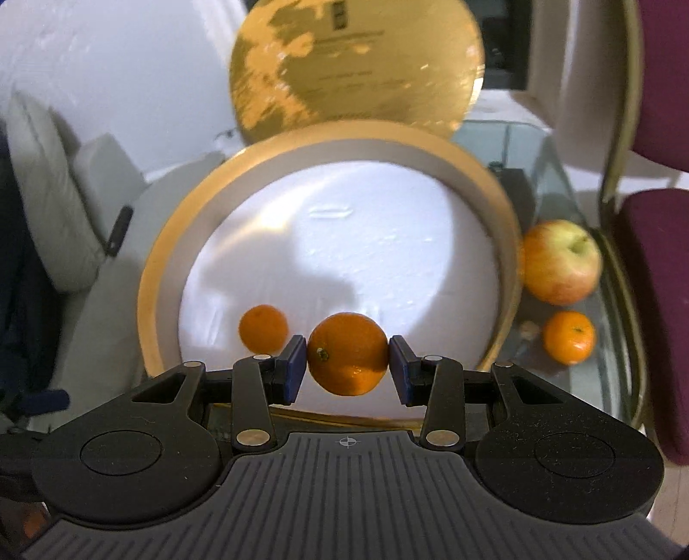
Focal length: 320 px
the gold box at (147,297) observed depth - 282mm
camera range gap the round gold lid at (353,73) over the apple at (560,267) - 138mm
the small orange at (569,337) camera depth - 217mm
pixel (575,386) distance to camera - 243mm
